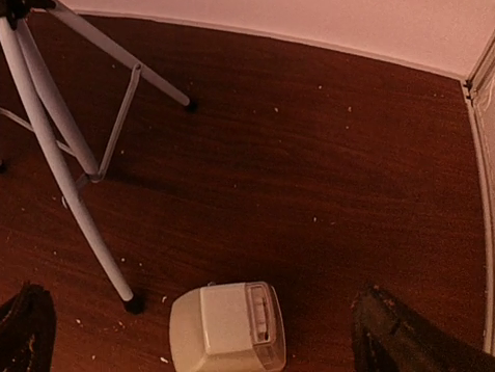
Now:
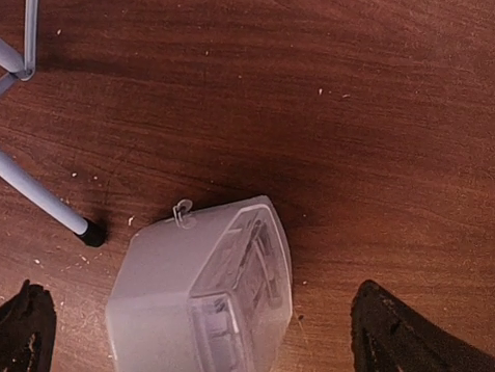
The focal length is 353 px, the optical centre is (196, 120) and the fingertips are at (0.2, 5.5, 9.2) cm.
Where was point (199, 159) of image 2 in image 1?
[222, 260]
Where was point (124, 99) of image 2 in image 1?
[169, 210]
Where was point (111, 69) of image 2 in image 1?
[162, 187]
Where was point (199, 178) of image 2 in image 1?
[221, 273]
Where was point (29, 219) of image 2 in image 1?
[78, 287]
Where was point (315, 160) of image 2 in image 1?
[308, 268]
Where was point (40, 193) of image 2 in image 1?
[110, 261]
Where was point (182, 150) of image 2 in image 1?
[210, 252]
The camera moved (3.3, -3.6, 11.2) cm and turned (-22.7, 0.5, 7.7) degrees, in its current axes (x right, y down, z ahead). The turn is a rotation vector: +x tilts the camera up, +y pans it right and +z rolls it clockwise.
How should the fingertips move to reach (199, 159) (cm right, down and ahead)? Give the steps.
In image 1: (222, 260)
Lens distortion: too large to triangulate
Depth by eye ≈ 29.2 cm
Right of the camera = (x − centre x) × depth / focal length = (199 − 196) × 29.2 / 353 = 0.2 cm
Down from the camera = (y − centre y) × depth / focal length = (159 − 120) × 29.2 / 353 = 3.2 cm
From the fingertips = (right, down, depth) − fingertips = (0.2, 3.2, 29.2) − (0.2, 5.5, 9.2) = (0.0, -2.3, 20.0) cm
Is that point where the fingertips would close? no
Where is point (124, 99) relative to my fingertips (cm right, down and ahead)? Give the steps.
In image 1: (169, 210)
Lens distortion: small
Corrected for the turn = (169, 210) rotated by (22.7, -0.5, -7.7) degrees = (169, 71)
Parallax in x = 169 − 124 = 45 px
Pixels from centre = 169 − 196 = -27 px
Depth = (focal length × move right − pixels from centre × move ahead) / parallax = (353 × 3.3 − (-27) × 11.2) / 45 = (1164.9 − (-302.4)) / 45 = 1467.3 / 45 = 32.6 cm
Right of the camera = (x − centre x) × depth / focal length = (124 − 196) × 32.6 / 353 = -6.6 cm
Down from the camera = (y − centre y) × depth / focal length = (99 − 120) × 32.6 / 353 = -1.9 cm
From the fingertips = (right, down, depth) − fingertips = (-6.6, -1.9, 32.6) − (0.2, 5.5, 9.2) = (-6.8, -7.4, 23.4) cm
Is that point where the fingertips would close? no
